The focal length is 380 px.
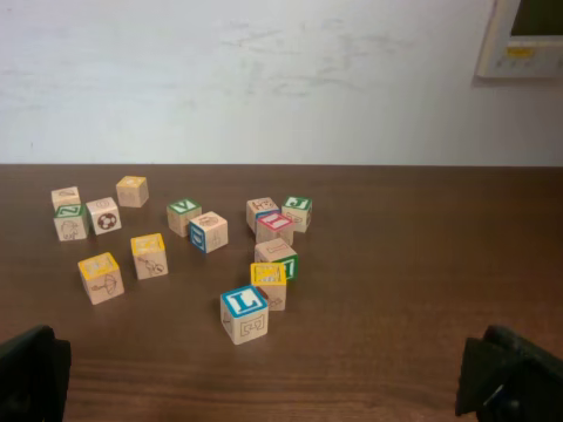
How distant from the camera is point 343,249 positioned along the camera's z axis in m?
0.431

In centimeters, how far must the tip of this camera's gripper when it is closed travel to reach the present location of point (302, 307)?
25.7

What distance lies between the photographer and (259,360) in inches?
11.47

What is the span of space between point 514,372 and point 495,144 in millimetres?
664

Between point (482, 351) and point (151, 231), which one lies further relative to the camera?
point (151, 231)

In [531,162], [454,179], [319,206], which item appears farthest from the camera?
[531,162]

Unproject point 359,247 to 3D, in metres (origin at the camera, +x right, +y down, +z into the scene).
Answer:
(0.086, 0.041, 0.433)

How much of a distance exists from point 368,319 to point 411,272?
0.089m

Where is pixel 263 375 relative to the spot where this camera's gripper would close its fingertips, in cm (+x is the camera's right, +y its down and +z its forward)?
(-0.4, 8.7, 18.6)

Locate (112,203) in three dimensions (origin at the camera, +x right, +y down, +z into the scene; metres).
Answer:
(-0.199, -0.009, 0.430)

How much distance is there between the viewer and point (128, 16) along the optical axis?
1.664 ft

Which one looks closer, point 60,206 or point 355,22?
point 60,206

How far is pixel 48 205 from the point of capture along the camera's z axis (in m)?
0.478

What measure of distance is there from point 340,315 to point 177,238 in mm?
202

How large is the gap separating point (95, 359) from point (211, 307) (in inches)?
4.02

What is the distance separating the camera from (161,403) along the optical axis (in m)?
0.254

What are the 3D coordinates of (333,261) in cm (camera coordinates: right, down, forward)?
(5.4, 5.4, 40.8)

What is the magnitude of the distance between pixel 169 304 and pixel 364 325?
17.2 cm

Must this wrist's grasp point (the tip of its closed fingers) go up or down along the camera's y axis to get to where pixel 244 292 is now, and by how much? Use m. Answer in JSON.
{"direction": "down", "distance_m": 0.032}

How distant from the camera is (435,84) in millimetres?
597

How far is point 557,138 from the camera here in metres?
0.659

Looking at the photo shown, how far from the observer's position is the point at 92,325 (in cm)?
30.9

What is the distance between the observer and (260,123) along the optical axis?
600 mm

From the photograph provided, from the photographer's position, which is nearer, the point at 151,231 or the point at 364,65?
the point at 151,231

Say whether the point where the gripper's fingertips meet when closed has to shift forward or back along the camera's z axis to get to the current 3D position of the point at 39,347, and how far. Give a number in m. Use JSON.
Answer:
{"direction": "back", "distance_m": 0.019}

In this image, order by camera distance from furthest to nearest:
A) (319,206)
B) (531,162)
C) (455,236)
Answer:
(531,162), (319,206), (455,236)

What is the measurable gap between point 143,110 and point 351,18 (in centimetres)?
33.3
